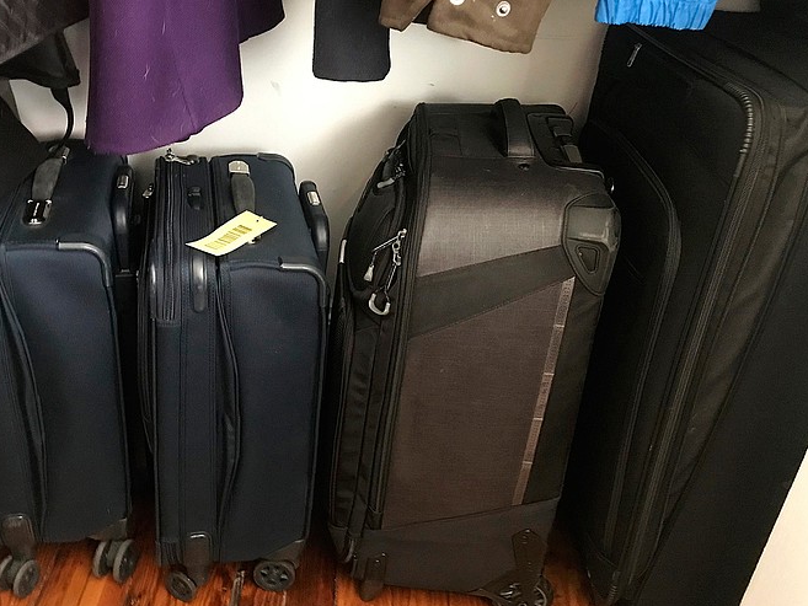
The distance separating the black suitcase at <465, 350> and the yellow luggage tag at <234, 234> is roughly 0.33 m.
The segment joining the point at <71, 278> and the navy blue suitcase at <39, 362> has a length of 0.13 m.
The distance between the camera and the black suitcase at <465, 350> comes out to 1.65 m.
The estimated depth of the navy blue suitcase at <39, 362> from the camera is 1.68 m.
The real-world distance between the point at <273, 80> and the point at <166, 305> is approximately 0.44 m.
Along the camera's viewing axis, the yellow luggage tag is 1.68 m out.
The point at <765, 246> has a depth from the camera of 1.51 m.
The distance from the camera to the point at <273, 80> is 1.90 m.
